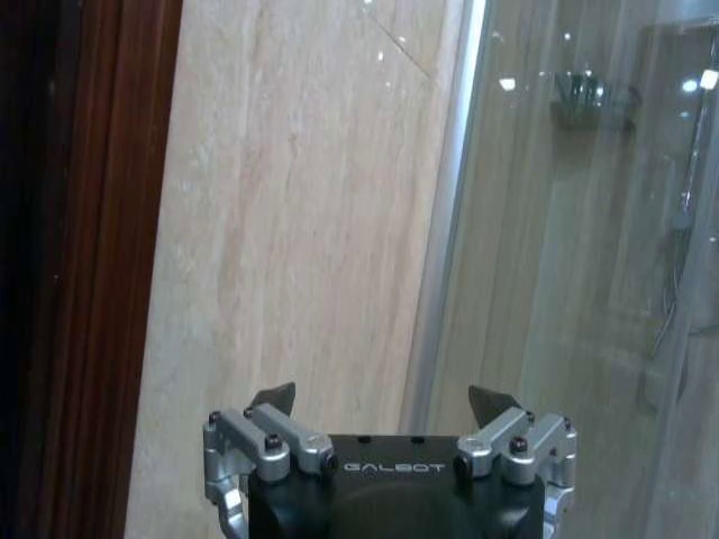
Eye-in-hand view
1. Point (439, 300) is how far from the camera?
About 68.7 centimetres.
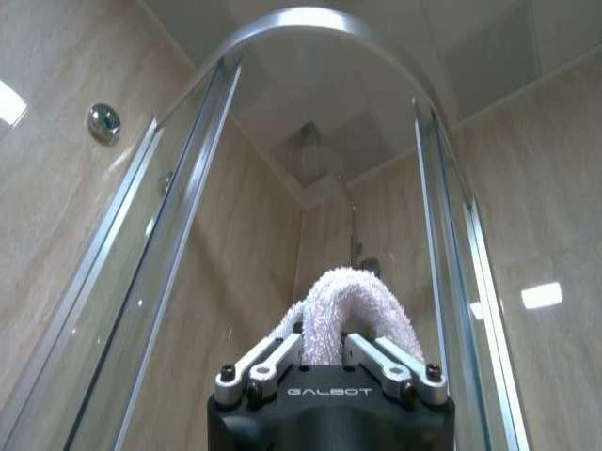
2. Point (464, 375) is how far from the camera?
About 54.4 centimetres.
